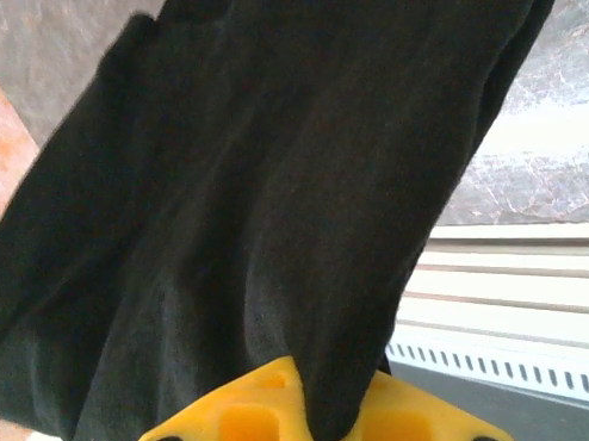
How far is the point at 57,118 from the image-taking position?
0.584 meters

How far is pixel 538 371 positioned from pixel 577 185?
0.167 m

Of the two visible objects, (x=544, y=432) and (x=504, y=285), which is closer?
(x=504, y=285)

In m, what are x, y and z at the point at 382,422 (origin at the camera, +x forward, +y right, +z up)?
(0.072, 0.013, -0.031)

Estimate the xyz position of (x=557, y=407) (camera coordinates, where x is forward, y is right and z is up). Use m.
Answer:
(0.359, 0.206, -0.147)

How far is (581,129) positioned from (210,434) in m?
0.249

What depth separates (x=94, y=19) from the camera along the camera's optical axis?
16.88 inches

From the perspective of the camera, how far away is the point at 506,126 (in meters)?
0.259

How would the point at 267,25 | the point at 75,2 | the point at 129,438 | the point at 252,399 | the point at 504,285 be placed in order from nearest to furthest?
the point at 252,399 → the point at 129,438 → the point at 267,25 → the point at 504,285 → the point at 75,2

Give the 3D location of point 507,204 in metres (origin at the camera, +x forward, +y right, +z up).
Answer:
(0.287, 0.135, 0.010)

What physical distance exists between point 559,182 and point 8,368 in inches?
11.45

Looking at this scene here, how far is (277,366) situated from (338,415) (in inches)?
0.78

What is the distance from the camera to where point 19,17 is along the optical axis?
1.650 ft

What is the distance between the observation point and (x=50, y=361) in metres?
0.196

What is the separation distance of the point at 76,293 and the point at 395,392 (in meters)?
0.182

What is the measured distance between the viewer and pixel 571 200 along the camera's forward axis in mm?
261

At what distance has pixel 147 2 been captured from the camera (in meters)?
0.377

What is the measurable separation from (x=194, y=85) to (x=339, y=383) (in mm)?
216

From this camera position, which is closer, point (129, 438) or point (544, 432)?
point (129, 438)

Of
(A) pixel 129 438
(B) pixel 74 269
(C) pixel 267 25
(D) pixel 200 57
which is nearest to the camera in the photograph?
(A) pixel 129 438

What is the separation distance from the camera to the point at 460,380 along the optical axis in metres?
0.410

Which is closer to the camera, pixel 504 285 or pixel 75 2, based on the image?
pixel 504 285

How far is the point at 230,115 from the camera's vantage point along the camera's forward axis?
0.764 feet
